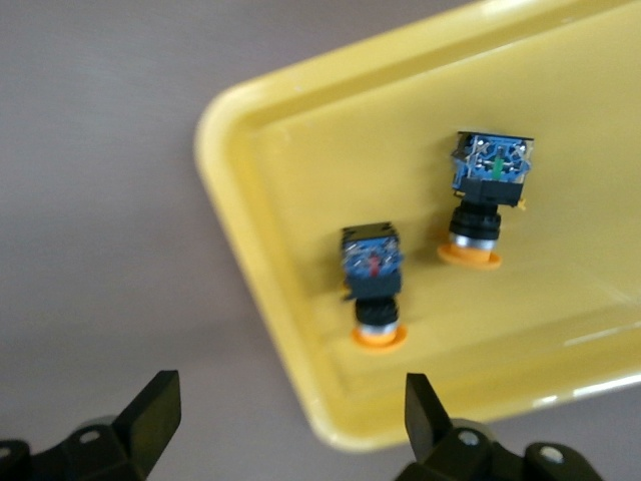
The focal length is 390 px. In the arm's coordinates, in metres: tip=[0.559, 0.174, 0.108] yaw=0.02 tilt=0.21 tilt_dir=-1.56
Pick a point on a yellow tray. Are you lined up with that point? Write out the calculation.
Yellow tray: pixel (337, 140)
Spot straight below the gripper: (306, 275)
Gap right in the image ≈ 0.021 m
Gap up in the image ≈ 0.092 m
Image right, in the arm's axes = (cos(yaw), sin(yaw)) = (cos(0.02), sin(0.02)) = (1.000, 0.020)
Image up, in the arm's axes = (-sin(yaw), cos(yaw)) = (-0.020, 1.000)
Move = gap right × image right + gap up × image up = 0.021 × (1.000, 0.020) + 0.092 × (-0.020, 1.000) = (0.019, 0.092) m
Target = tip + move = (0.559, 0.174) + (0.019, 0.092) = (0.578, 0.266) m
Distance to move = √(0.019² + 0.092²) = 0.094 m
Lined up (within 0.02 m)? 0.094 ≥ 0.02, so no
